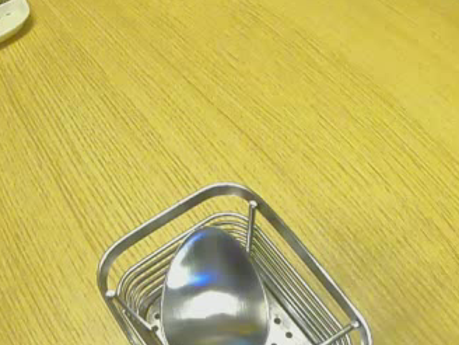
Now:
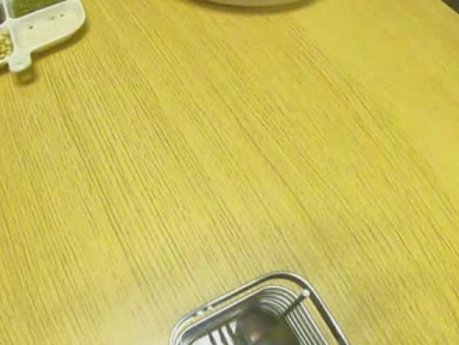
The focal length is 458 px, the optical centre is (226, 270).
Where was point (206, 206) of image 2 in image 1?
[159, 164]
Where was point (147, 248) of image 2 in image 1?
[101, 213]
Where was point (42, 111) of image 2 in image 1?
out of view
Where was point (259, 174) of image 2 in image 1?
[212, 126]
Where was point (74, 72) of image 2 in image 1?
[22, 61]
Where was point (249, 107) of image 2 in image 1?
[196, 66]
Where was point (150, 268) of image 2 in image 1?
[105, 232]
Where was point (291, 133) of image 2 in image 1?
[242, 84]
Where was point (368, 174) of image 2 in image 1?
[330, 113]
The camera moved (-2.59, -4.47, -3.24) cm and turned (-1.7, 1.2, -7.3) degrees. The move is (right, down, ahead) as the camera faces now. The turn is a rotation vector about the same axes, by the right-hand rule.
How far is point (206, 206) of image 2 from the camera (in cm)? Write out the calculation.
Same point in image 1: (159, 164)
Lens distortion: too large to triangulate
Estimated depth ≈ 33.5 cm
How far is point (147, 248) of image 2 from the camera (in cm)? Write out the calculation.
Same point in image 1: (101, 213)
Lens distortion: too large to triangulate
Estimated depth ≈ 32.3 cm
